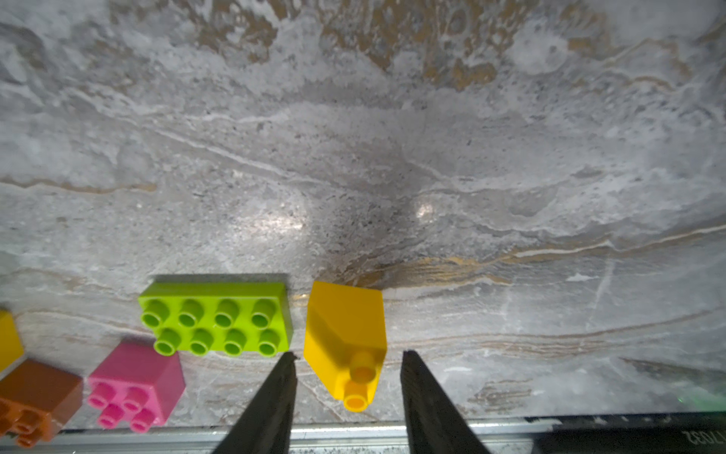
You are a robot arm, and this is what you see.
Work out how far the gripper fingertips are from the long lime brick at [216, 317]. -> About 62 millimeters straight-line.
